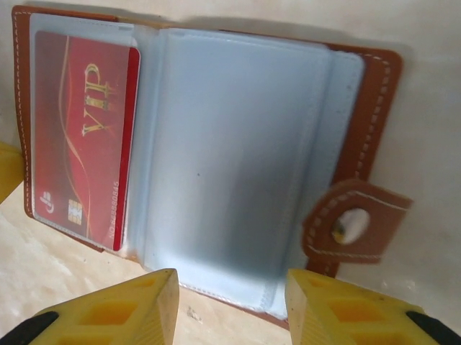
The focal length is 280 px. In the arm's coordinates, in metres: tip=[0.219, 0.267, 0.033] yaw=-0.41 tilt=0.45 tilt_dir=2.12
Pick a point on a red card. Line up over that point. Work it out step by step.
Red card: at (85, 85)
Spot straight below the gripper: (245, 263)
Gap right in the image ≈ -0.066 m
Gap up in the image ≈ 0.067 m
Image right, in the arm's axes = (cos(yaw), sin(yaw)) = (cos(-0.41), sin(-0.41)) = (0.917, -0.399)
Image up, in the arm's axes = (-sin(yaw), cos(yaw)) = (0.399, 0.917)
Move = gap right · image right + gap up · image up = -0.066 · (0.917, -0.399) + 0.067 · (0.399, 0.917) = (-0.034, 0.088) m
Goal = tip + move = (0.219, 0.267) + (-0.034, 0.088) = (0.185, 0.355) m
Length of the move = √((-0.034)² + 0.088²) = 0.094 m
Lined up already (within 0.02 m)? 0.094 ≥ 0.02, so no
